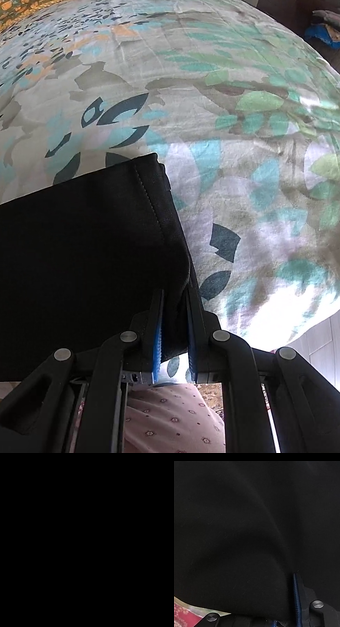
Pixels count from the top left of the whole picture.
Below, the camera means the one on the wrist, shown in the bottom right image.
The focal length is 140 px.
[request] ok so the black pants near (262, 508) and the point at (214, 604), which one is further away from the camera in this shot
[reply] black pants near (262, 508)
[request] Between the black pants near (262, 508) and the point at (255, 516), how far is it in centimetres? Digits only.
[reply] 0.9
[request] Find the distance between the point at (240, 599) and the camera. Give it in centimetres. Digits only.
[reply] 7.9
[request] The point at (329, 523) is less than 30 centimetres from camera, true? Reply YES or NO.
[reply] YES
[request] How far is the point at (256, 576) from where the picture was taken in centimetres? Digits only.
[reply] 9.1
